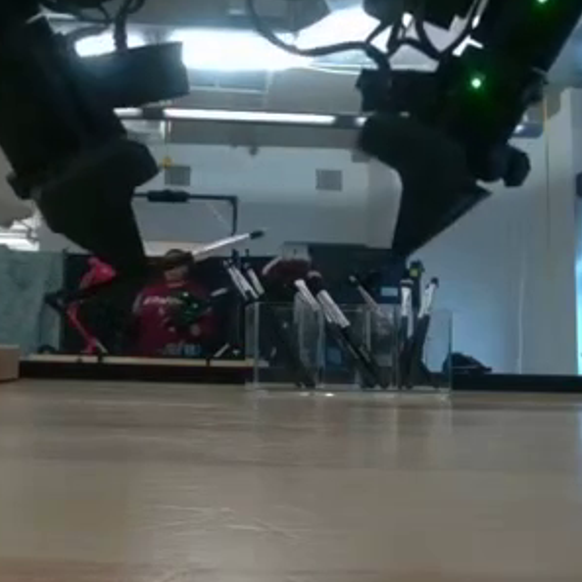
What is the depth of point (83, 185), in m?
0.28
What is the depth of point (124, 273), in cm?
38.0
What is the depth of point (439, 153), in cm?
37.1
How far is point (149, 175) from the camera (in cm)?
28.3
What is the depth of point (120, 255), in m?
0.37
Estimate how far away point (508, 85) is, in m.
0.41
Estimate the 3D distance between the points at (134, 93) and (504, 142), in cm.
25.4
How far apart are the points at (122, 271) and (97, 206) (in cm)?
10.2
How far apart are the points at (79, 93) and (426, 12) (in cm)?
24.1
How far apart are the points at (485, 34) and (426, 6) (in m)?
0.04
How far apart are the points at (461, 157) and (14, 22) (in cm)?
26.2
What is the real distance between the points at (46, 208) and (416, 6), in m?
0.29
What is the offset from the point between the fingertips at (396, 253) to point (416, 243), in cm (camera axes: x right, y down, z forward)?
1.0, -0.6, -1.6
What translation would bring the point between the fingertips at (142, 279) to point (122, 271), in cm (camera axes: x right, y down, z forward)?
-0.9, -0.4, -1.8
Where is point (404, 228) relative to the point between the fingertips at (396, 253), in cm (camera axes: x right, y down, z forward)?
0.1, -1.8, -1.9
